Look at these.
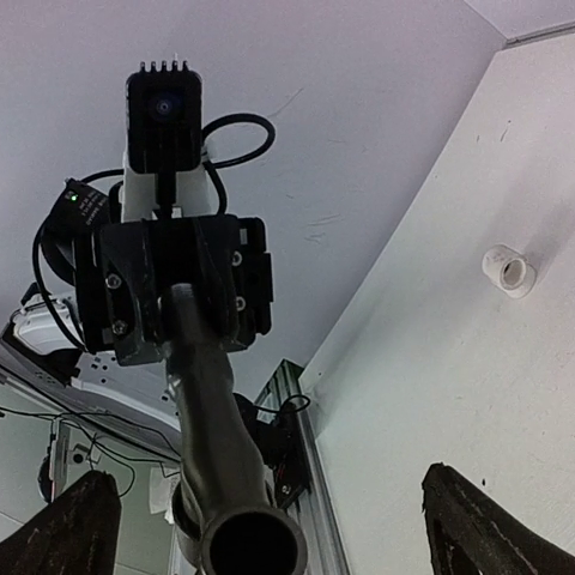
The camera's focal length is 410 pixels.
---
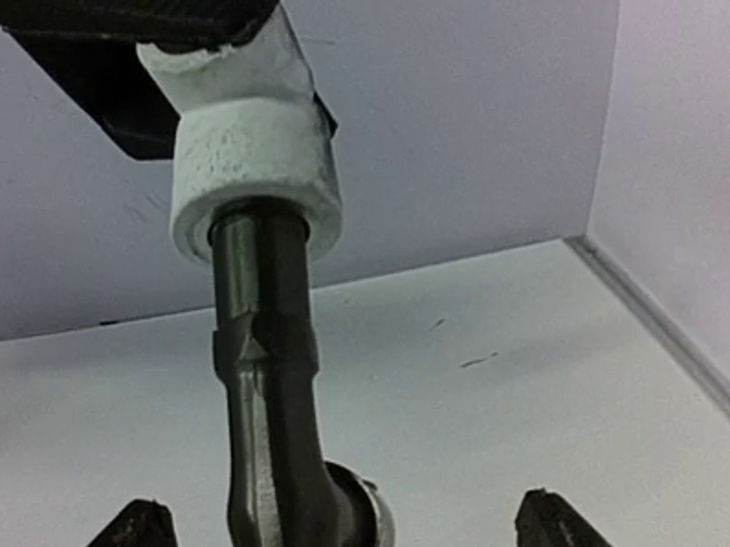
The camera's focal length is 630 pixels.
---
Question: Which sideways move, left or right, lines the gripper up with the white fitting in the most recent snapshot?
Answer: left

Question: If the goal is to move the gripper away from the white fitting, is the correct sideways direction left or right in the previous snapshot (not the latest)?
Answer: left

